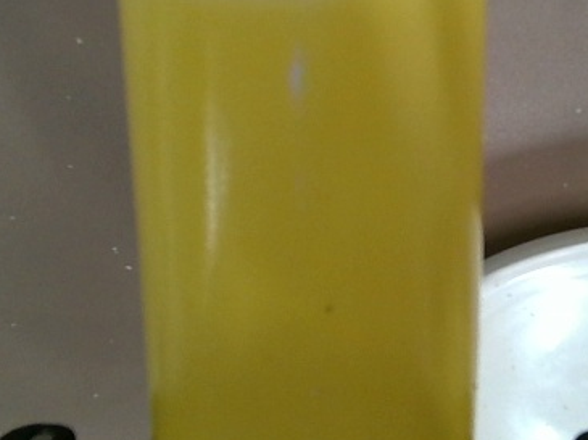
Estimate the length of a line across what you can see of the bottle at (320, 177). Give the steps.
Real size ≈ 4.6 cm
Endpoints: (134, 177), (480, 177)
Size in pixels = 480 - 134 = 346 px
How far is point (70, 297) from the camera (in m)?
0.238
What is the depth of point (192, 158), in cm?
7.3
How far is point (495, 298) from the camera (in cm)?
23.0
